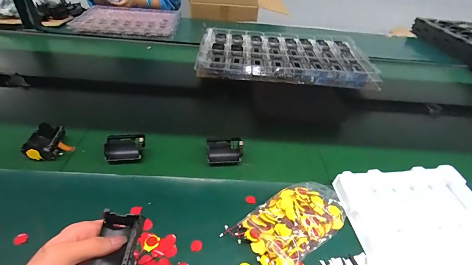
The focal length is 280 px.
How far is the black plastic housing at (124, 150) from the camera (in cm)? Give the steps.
Endpoints: (103, 146), (145, 146)
Real size ≈ 8.1 cm
Size in pixels = 145 - 103 = 42 px
Distance from the camera = focal length · real size / size in pixels = 280 · 8.1 / 42 = 54.0 cm
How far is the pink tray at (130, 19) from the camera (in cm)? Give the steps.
Endpoints: (66, 23), (176, 31)
Real size ≈ 45.6 cm
Size in pixels = √((176 - 66)² + (31 - 23)²) = 110 px
Distance from the camera = focal length · real size / size in pixels = 280 · 45.6 / 110 = 116.1 cm
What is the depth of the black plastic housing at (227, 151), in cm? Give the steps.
Endpoints: (207, 152), (243, 151)
Real size ≈ 7.2 cm
Size in pixels = √((243 - 207)² + (152 - 151)²) = 36 px
Distance from the camera = focal length · real size / size in pixels = 280 · 7.2 / 36 = 56.0 cm
